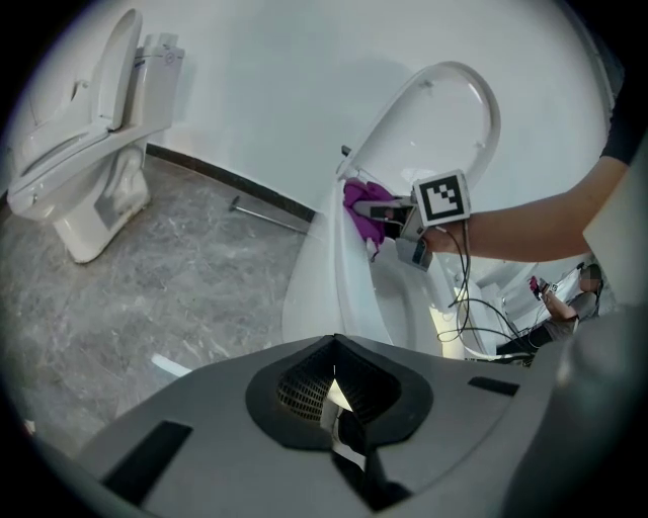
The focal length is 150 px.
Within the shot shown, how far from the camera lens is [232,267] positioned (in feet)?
1.887

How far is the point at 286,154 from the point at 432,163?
2.216 feet

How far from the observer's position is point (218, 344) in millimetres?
401

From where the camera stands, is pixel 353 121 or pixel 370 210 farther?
pixel 353 121

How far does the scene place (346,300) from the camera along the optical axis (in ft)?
0.602

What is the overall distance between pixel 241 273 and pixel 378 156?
0.652 meters

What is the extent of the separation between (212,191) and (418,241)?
104.4 cm

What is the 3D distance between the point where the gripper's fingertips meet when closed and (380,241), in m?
0.213

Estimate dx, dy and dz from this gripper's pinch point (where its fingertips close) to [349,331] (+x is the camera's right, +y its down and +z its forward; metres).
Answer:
(0.013, 0.029, 0.054)

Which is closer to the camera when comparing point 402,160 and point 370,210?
point 370,210

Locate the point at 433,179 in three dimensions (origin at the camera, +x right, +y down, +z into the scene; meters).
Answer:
(0.134, -0.104, 0.166)

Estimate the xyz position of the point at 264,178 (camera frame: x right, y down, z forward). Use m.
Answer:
(-0.383, -0.465, 0.790)

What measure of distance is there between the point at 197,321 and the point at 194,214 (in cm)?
52.3

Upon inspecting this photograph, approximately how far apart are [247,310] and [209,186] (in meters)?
0.789

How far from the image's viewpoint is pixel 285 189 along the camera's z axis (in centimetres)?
83.6

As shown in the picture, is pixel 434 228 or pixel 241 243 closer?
pixel 434 228

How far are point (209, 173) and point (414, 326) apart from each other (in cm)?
129.7

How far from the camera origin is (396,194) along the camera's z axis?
46.0 centimetres

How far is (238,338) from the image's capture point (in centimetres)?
44.7

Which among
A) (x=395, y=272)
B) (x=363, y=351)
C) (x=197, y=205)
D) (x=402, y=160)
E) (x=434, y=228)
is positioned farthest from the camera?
(x=197, y=205)

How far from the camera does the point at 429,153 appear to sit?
37.1 cm

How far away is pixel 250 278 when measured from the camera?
59.1 centimetres

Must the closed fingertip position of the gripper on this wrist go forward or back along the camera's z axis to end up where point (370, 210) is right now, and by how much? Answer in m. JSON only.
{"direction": "forward", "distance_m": 0.149}

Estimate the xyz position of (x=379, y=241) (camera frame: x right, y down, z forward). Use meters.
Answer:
(0.091, -0.034, 0.284)

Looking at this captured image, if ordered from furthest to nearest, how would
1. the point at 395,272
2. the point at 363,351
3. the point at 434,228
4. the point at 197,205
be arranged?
1. the point at 197,205
2. the point at 395,272
3. the point at 434,228
4. the point at 363,351

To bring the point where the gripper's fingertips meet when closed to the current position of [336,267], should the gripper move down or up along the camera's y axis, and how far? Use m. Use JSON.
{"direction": "up", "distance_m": 0.041}

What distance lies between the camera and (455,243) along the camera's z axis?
21.2 cm
